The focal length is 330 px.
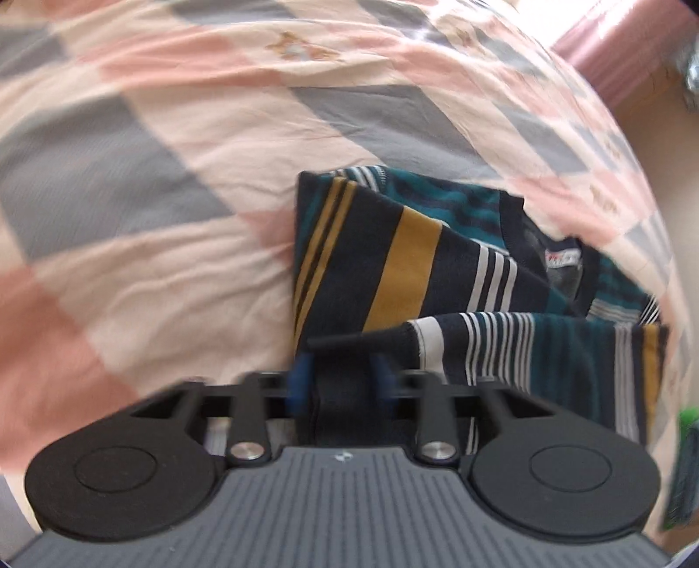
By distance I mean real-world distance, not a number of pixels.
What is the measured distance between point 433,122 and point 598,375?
30.2 cm

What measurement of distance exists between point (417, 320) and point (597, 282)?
0.881 feet

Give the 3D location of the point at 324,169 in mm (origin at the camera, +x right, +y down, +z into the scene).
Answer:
(-15, -81, 232)

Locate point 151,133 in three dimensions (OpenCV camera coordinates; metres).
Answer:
(-0.134, -0.101, 0.182)

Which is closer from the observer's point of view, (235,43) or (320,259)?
(320,259)

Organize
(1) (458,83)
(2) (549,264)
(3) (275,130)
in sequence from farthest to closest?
(1) (458,83) > (2) (549,264) > (3) (275,130)

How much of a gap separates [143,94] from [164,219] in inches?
4.57

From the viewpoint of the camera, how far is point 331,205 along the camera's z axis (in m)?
0.192

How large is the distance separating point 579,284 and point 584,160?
0.323 m

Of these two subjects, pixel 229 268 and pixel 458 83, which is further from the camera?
pixel 458 83

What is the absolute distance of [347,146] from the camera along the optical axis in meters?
0.248

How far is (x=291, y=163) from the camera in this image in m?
0.224

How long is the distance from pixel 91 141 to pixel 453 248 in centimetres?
26.0

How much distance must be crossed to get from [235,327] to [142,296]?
5.7 centimetres

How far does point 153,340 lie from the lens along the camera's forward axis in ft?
0.505

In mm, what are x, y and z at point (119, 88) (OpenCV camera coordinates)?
(-175, -148, 176)

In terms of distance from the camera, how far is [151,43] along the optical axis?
0.206m

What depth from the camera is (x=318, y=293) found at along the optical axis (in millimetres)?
180

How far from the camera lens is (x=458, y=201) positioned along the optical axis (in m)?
0.239

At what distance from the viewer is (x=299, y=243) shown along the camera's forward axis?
7.56 inches

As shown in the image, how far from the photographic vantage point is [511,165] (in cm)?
32.8

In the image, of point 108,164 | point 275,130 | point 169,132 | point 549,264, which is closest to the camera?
point 108,164

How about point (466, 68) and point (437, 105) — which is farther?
point (466, 68)
